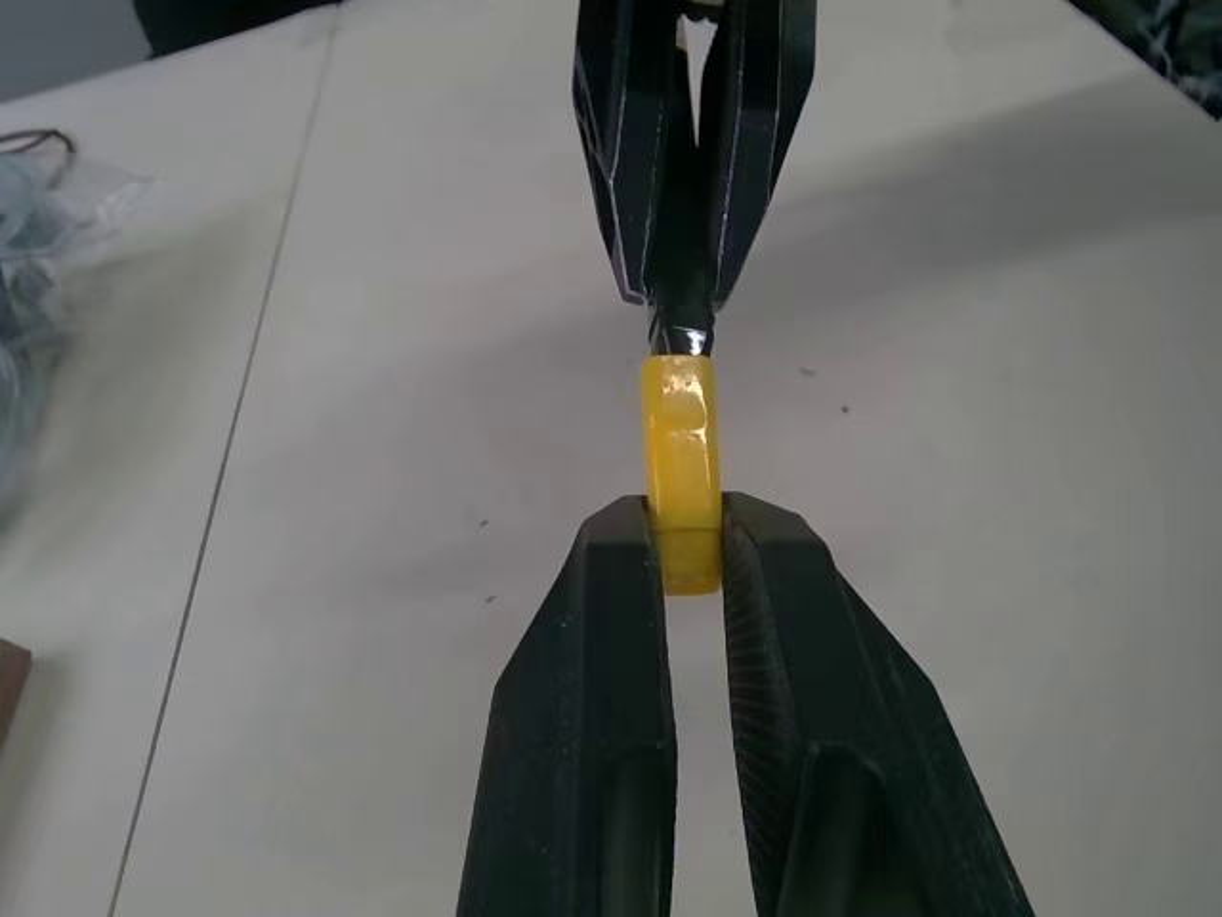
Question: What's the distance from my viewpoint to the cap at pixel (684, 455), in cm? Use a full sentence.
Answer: The camera sees the cap at pixel (684, 455) at a depth of 10.3 cm.

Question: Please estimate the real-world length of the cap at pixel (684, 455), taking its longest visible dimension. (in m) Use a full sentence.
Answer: Lengthwise, the cap at pixel (684, 455) comes in at around 0.034 m.

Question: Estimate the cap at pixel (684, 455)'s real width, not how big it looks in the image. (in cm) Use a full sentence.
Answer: The real-world width of the cap at pixel (684, 455) is close to 1.0 cm.

